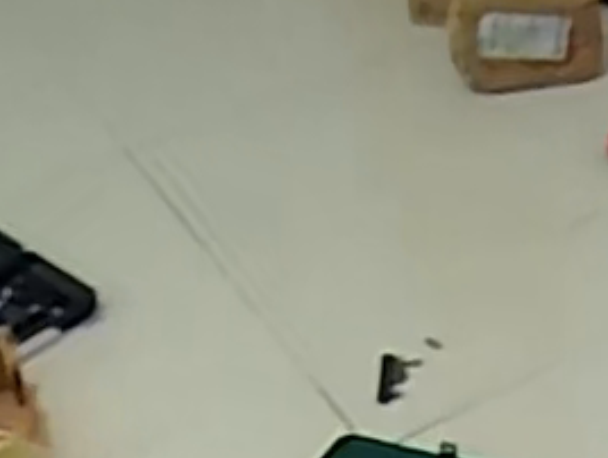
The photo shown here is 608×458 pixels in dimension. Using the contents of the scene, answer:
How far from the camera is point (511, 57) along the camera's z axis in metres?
1.815

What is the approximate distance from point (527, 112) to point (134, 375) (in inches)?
24.03

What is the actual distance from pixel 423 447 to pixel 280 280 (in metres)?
0.327

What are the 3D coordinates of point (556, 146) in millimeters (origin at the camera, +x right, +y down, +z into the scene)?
(315, -103, 1676)

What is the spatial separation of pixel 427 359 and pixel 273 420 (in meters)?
0.183

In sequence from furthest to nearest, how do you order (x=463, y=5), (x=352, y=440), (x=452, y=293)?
1. (x=463, y=5)
2. (x=452, y=293)
3. (x=352, y=440)

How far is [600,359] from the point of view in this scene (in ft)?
4.782

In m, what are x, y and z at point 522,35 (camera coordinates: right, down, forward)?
(0.291, -0.258, 1.795)

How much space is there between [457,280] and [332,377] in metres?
0.184

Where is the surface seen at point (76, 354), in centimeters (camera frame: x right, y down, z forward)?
(-25.9, 14.4, 157.1)

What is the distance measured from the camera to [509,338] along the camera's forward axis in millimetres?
1486

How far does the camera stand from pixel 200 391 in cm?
154.5

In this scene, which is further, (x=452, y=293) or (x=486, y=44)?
(x=486, y=44)

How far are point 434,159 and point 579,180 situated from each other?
0.180m

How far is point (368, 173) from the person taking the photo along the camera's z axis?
1670mm

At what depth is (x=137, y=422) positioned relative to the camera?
1520mm

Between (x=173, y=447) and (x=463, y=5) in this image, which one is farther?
(x=463, y=5)

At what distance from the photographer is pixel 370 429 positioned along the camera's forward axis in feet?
4.768

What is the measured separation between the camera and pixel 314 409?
1.499 metres

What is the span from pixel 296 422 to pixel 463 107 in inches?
20.09

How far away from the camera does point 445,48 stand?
1767 millimetres

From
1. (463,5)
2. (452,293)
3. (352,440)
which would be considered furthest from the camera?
(463,5)

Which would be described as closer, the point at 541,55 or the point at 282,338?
the point at 282,338
